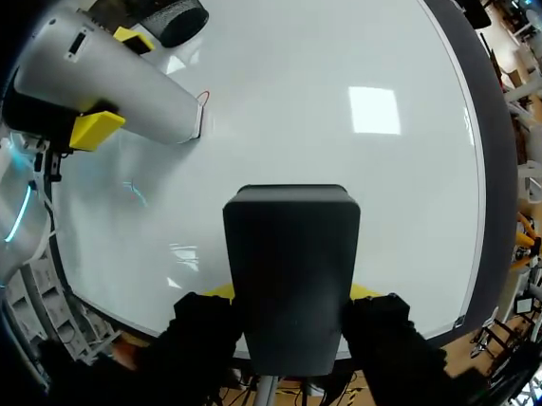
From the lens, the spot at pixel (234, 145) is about 0.189 m away.
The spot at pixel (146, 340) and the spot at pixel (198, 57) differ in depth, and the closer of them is the spot at pixel (198, 57).
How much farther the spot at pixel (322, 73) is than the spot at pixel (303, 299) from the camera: 0.092 m.
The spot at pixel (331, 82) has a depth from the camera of 0.168 m.
